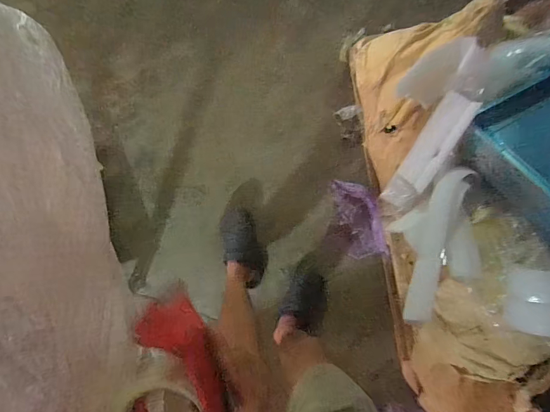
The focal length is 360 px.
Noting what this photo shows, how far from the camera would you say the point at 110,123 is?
114.3cm

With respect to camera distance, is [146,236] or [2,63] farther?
[146,236]

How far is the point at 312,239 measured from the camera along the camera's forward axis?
122.8 centimetres

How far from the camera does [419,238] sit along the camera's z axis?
2.480ft

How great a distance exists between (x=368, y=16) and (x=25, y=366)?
1.337 metres

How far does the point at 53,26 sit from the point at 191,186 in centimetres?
59.0

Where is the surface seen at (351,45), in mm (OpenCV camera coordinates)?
(236, -494, 1105)

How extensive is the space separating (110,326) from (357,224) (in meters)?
0.933

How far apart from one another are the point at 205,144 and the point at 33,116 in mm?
868

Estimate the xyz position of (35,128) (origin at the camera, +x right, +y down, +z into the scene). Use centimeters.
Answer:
(-21.9, -7.1, 35.0)

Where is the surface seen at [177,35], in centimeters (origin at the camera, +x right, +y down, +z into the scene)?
(-29.6, -52.8, 114.6)

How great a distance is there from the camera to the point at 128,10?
1.120 m

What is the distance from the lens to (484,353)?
0.834m

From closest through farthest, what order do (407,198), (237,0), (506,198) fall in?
(506,198)
(407,198)
(237,0)

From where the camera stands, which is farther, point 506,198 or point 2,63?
point 506,198

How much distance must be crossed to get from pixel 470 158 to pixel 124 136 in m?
0.981

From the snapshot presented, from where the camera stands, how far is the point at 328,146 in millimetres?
1202

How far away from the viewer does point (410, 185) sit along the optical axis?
864mm

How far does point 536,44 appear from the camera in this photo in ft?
2.603

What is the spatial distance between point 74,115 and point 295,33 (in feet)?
3.034

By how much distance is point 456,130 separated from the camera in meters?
0.780

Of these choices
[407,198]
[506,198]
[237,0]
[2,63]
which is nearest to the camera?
[2,63]

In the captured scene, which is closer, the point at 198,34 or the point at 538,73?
the point at 538,73
